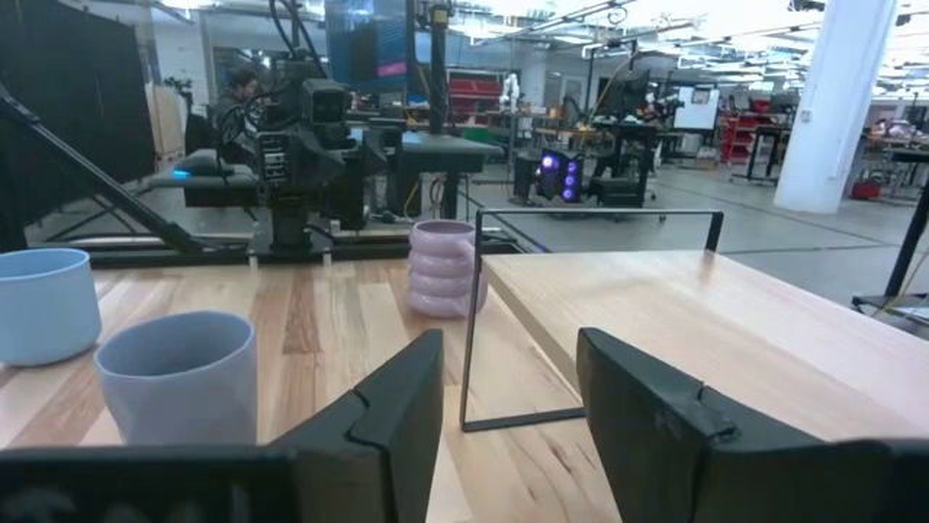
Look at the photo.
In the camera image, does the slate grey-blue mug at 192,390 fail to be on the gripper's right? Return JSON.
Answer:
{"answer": "yes"}
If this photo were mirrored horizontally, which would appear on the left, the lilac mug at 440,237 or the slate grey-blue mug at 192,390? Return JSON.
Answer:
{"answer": "the lilac mug"}
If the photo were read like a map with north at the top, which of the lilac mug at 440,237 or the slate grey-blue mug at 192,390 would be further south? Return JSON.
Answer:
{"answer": "the slate grey-blue mug"}
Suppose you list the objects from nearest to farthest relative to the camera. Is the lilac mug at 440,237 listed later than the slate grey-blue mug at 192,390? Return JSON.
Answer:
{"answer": "yes"}
